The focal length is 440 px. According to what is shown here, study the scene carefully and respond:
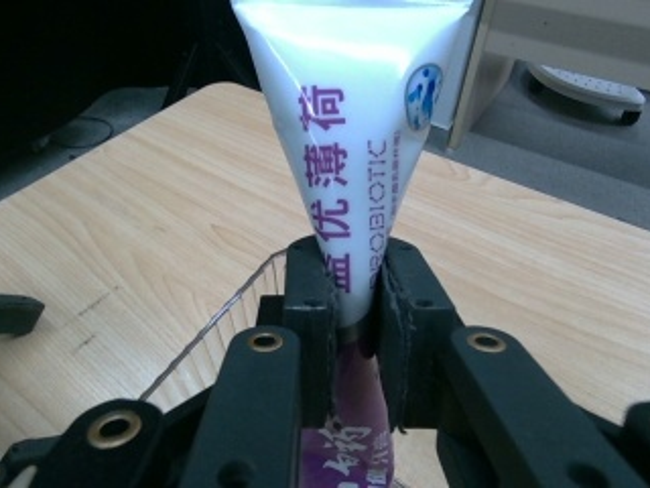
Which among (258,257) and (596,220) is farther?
(596,220)

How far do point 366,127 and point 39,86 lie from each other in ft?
4.883

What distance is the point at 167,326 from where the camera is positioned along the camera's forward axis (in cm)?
27.0

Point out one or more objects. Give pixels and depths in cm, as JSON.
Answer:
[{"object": "tube", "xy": [358, 123], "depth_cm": 6.9}]

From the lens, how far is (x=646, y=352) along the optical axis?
26.5 centimetres

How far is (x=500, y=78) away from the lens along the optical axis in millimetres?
1577

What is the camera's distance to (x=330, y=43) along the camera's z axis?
6.6 cm

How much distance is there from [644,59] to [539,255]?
1019 mm

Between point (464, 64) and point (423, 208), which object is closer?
point (423, 208)

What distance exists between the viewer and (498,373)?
0.062m

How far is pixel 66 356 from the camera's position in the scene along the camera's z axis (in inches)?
10.00

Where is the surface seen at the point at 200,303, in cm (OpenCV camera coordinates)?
(-8.0, 3.9, 28.1)

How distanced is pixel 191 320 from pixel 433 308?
22.7 cm

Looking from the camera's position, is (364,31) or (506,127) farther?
(506,127)

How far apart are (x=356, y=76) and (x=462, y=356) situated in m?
0.045

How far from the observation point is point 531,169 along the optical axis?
1348mm

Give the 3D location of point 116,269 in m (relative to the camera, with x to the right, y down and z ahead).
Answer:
(-0.144, 0.018, 0.300)

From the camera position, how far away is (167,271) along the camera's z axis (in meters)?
0.299
